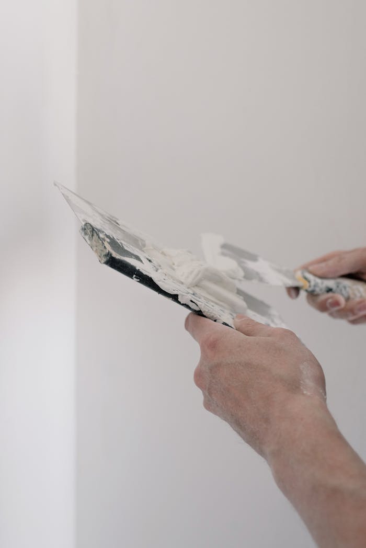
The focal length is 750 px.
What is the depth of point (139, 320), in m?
0.85
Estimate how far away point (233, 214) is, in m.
0.87
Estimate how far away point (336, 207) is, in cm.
90.2
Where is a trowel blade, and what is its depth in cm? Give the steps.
Position in the image: (246, 262)
Opposite edges: (202, 243), (300, 286)
Span in pixels = √((300 − 202)² + (286 − 243)²) = 107 px
Actual span ≈ 11.0 cm
Depth = focal length × actual span / span in pixels = 750 × 11.0 / 107 = 77.1 cm
